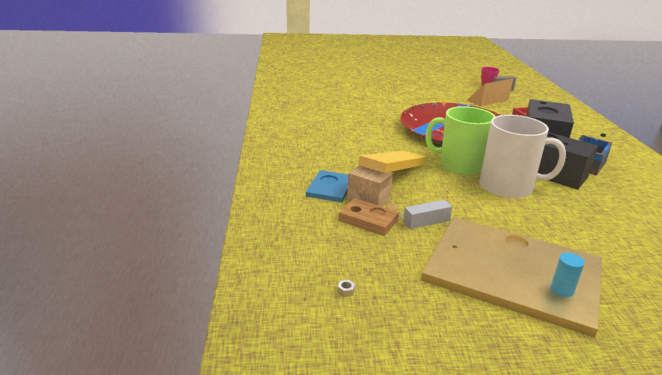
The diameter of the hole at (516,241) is 32 mm.
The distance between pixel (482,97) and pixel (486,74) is 147 mm.
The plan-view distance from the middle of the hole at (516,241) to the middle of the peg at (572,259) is 103 mm.
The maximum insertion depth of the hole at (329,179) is 4 mm.
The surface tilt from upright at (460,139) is 2°.
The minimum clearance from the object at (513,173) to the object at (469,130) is 8 mm.
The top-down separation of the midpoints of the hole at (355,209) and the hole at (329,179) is 112 mm.
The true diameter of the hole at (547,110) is 40 mm.
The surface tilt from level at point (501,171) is 90°.
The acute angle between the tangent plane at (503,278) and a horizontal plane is 0°.
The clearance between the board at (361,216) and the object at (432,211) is 8 mm.
